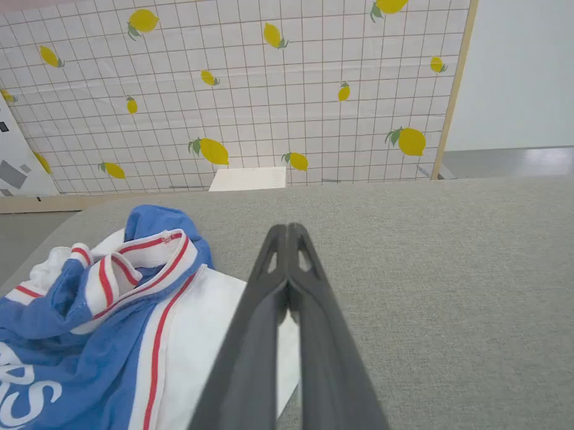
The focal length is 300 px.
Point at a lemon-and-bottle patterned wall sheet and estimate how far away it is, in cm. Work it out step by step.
Position in the image: (165, 90)
Opposite edges: (3, 96), (449, 96)
Apparent size = 449 − 3 = 446 px
Real size ≈ 126.9 cm
Distance from the camera = focal length × real size / apparent size = 300 × 126.9 / 446 = 85.4 cm
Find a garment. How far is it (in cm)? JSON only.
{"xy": [57, 363], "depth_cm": 19.9}
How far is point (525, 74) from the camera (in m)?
0.936
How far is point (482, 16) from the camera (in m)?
0.850
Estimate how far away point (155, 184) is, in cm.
101.7
